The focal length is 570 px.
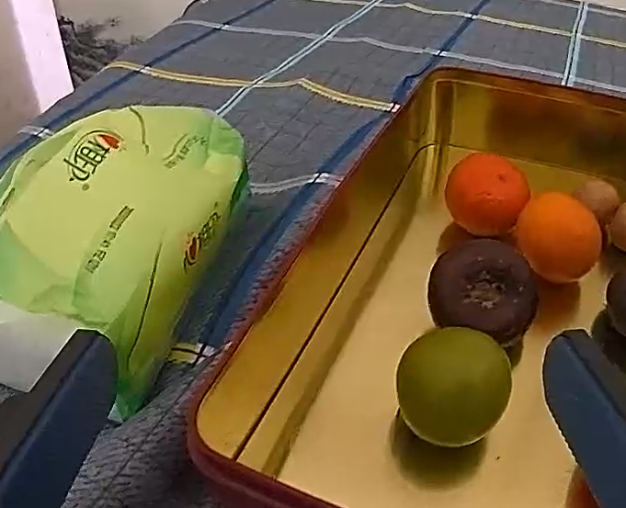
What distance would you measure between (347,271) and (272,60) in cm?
24.7

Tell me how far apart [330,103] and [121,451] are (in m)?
0.26

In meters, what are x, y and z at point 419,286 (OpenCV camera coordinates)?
(0.044, 0.014, 0.233)

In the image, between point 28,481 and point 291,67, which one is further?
point 291,67

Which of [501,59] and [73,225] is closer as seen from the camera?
[73,225]

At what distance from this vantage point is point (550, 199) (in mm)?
218

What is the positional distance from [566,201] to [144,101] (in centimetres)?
28.8

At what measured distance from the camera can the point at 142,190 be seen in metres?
0.20

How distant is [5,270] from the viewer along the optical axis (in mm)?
162

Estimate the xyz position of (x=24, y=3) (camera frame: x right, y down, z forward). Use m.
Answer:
(-0.535, -0.440, 0.863)

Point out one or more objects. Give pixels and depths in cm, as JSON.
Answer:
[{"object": "gold tin", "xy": [326, 253], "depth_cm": 20.5}, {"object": "green fruit", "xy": [452, 386], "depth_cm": 15.8}, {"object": "green tissue pack", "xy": [96, 234], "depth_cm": 17.9}]

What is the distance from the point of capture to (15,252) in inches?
6.46

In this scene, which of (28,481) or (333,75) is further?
(333,75)

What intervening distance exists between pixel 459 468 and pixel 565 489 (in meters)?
0.04

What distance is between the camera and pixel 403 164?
278 mm

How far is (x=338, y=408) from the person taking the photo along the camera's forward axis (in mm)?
191

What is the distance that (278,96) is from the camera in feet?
1.20

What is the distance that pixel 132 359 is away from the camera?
0.578ft
